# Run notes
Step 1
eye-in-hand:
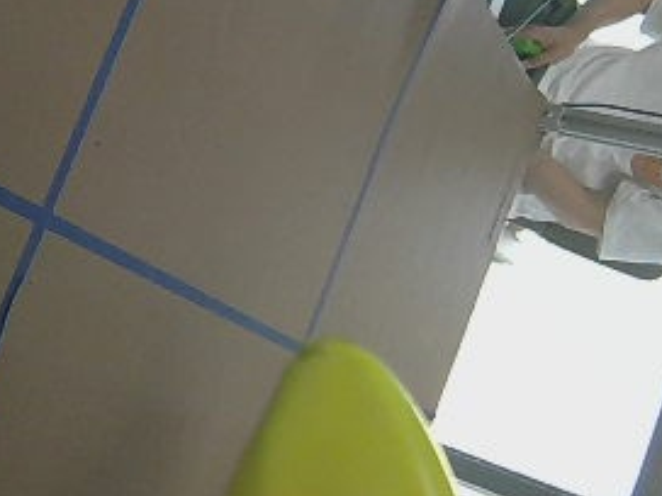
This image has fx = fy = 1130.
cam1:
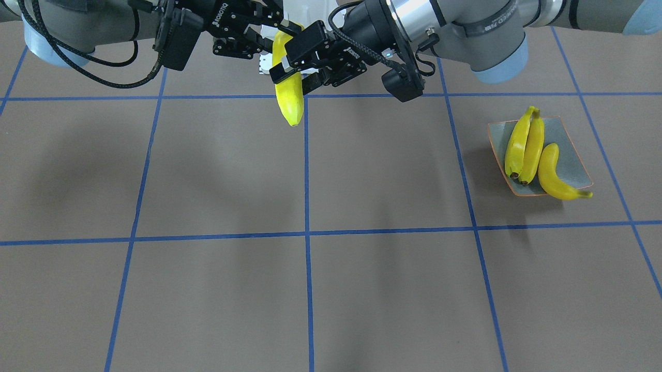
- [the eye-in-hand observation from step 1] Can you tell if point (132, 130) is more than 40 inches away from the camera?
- No.
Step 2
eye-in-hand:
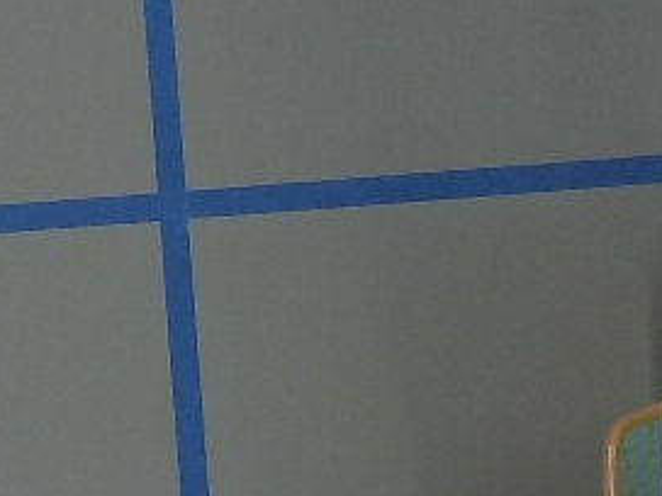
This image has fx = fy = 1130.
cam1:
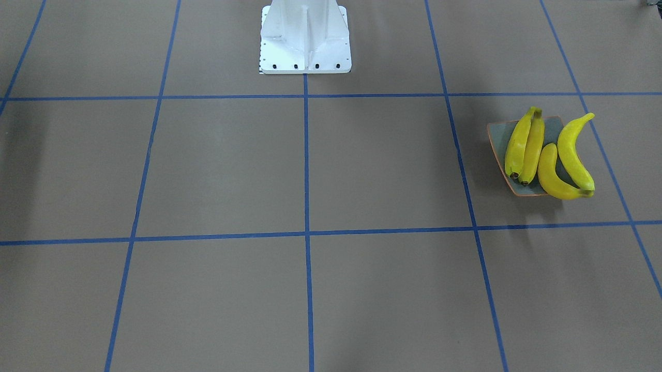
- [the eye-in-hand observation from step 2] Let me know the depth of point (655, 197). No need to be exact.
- 17 inches.
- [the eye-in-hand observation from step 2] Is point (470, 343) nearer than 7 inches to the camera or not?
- No.
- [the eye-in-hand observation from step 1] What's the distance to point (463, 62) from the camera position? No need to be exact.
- 46 inches.
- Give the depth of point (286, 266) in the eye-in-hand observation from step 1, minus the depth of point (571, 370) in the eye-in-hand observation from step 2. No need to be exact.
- 21 inches.
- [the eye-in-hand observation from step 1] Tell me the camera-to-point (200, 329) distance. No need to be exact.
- 34 inches.
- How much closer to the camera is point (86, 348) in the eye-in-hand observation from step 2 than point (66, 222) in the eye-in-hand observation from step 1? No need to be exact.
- 11 inches.
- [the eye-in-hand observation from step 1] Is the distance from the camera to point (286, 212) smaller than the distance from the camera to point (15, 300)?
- No.
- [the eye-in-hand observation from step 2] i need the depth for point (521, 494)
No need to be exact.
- 16 inches.
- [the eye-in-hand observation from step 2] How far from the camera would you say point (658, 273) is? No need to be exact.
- 17 inches.
